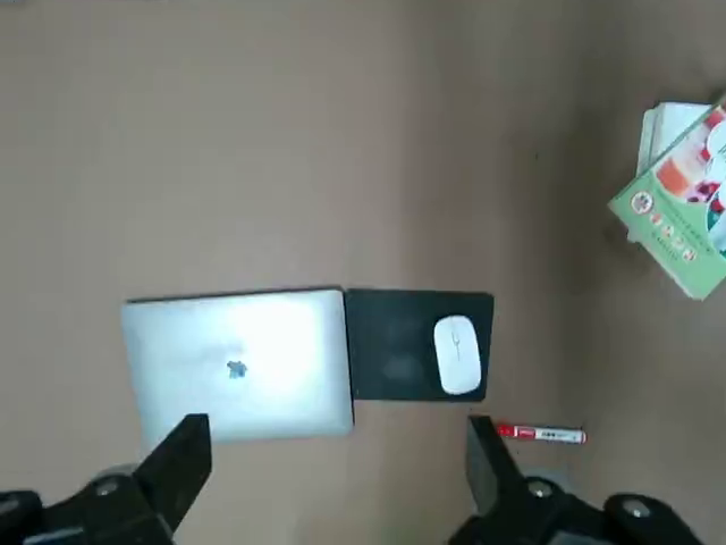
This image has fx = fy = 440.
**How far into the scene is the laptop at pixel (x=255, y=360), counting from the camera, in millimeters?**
616 millimeters

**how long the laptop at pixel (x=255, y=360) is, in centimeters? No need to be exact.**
31 centimeters

